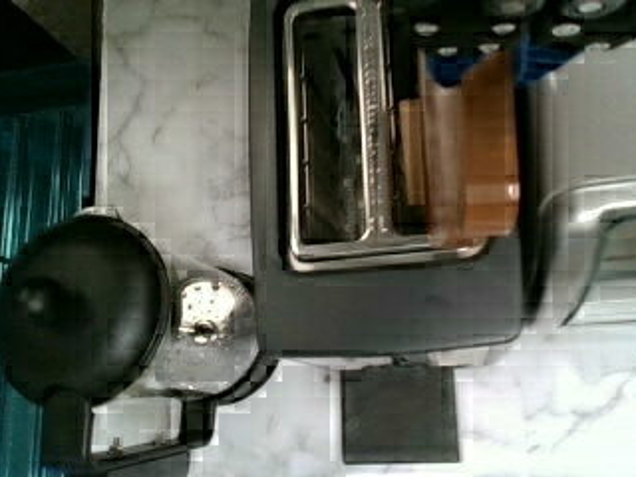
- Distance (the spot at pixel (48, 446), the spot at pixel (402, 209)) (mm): 209
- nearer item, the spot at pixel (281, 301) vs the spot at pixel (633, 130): spot at pixel (633, 130)
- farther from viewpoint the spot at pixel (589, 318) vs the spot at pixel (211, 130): spot at pixel (211, 130)
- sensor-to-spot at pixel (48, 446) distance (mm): 311
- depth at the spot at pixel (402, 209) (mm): 308
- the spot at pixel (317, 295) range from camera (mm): 300
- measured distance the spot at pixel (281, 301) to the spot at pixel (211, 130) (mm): 289
